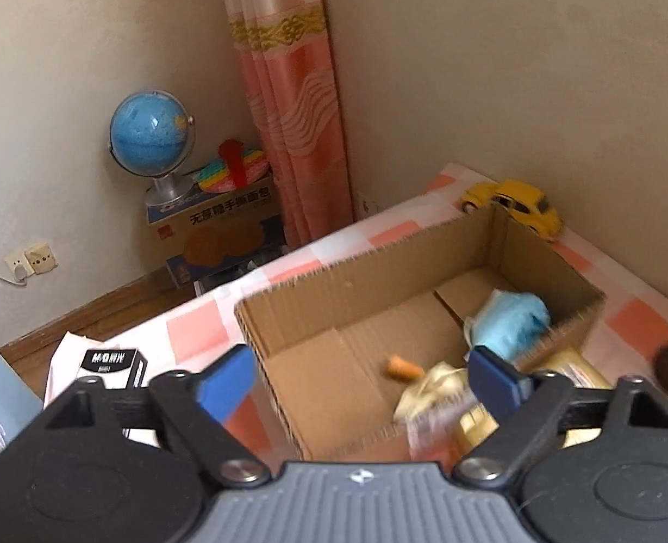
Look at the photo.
What's the depth of point (x=429, y=79) in this frame in mm? No need to be exact.
Answer: 505
From where the camera stands, is point (x=666, y=73) or point (x=273, y=171) closer?
Answer: point (x=666, y=73)
the depth at point (x=136, y=121) in mm? No need to be exact.
Answer: 797
Does point (x=191, y=351) or point (x=139, y=130) sit farther from the camera?
Answer: point (x=139, y=130)
Estimate the camera's range to point (x=196, y=87). Report lengths in mm. No need to be exact.
Answer: 988
